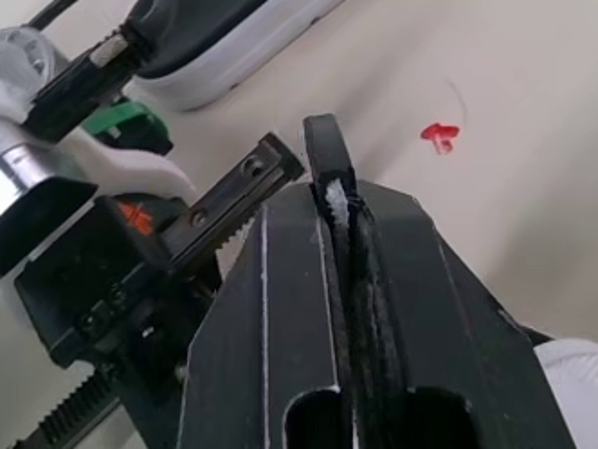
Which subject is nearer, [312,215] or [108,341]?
[312,215]

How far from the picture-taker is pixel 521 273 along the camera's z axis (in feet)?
0.659

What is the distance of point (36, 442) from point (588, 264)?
0.161 meters

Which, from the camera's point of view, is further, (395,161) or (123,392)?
(395,161)

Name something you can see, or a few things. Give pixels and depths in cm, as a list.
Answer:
- strap (335, 195): 8.9 cm

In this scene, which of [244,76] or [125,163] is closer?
[125,163]

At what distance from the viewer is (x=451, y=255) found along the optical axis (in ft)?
0.251

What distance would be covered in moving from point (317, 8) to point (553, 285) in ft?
0.540

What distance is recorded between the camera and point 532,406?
6.5cm

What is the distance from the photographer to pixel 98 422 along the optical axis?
0.203 metres

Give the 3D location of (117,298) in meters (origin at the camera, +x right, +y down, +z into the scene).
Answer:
(-0.045, 0.018, 0.175)

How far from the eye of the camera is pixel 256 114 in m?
0.298

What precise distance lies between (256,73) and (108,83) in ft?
0.529

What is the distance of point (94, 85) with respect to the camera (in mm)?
151

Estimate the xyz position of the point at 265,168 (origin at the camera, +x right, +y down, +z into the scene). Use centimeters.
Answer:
(-0.9, -1.5, 18.2)

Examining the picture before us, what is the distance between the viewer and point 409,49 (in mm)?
267

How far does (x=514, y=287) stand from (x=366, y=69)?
0.112 meters

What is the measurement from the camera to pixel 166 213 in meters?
0.199
